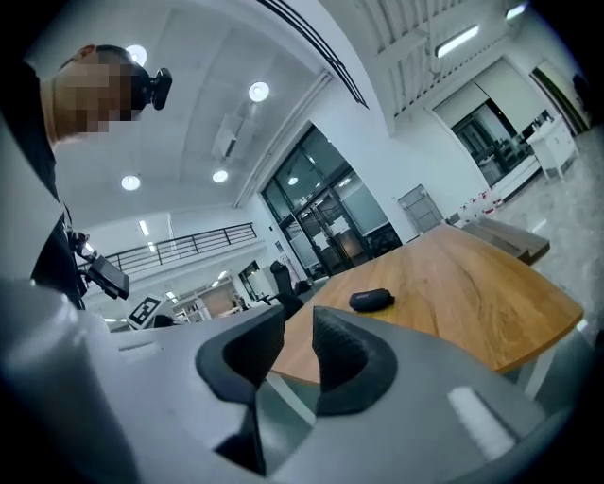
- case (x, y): x=371, y=299
